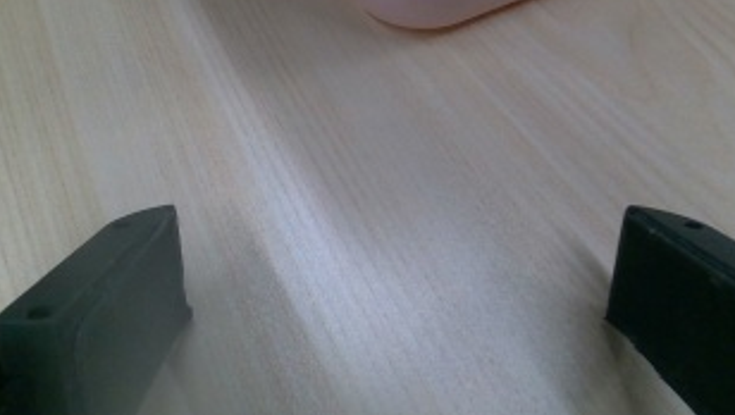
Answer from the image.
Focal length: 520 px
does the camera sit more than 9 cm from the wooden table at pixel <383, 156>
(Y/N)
Y
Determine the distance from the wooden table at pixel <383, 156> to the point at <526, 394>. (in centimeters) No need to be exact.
6 cm
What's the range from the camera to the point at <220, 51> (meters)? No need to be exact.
0.13 m
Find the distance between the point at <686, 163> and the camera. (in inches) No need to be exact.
5 in
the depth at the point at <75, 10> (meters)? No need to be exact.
0.14 m
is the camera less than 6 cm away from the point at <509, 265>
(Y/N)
N
